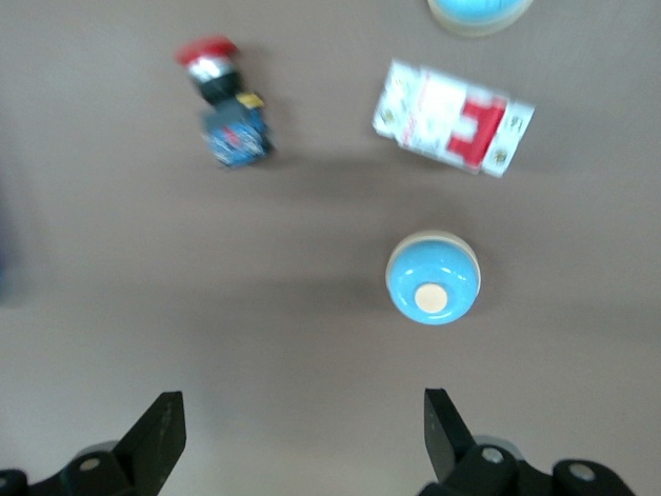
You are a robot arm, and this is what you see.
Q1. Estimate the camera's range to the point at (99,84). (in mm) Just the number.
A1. 309

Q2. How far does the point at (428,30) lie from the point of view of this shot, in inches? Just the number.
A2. 9.6

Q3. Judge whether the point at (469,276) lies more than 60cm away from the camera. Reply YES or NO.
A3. NO

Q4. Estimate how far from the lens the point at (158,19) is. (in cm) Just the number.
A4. 28.2

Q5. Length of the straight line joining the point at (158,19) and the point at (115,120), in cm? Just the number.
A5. 8.4

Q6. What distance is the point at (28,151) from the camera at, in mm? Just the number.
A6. 347

